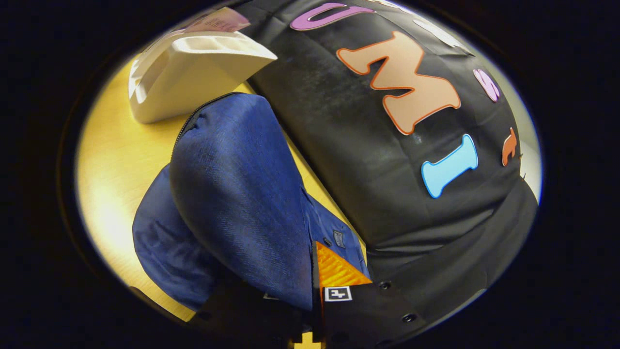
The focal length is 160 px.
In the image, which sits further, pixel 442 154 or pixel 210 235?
pixel 442 154

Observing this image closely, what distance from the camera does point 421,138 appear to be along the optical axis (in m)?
0.394

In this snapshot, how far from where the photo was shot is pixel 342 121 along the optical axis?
1.441ft

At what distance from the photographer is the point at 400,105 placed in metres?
0.364

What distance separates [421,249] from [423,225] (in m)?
0.175

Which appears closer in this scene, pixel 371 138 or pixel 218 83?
pixel 218 83

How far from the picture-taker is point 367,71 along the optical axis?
0.330 meters

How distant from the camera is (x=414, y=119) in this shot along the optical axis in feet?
1.220

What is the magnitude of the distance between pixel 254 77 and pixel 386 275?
3.961 ft

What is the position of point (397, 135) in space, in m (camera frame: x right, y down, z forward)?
(0.271, -0.152, 0.415)

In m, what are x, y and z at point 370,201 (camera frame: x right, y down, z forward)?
(0.220, 0.097, 0.537)

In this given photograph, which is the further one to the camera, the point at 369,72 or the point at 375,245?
the point at 375,245

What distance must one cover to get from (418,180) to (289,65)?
0.618 m

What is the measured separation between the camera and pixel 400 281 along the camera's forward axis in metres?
0.518

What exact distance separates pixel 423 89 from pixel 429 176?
13.25 inches

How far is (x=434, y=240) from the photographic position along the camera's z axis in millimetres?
505

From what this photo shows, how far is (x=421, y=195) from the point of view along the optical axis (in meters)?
0.467

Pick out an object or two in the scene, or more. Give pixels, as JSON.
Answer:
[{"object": "soft schoolbag", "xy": [242, 194]}]
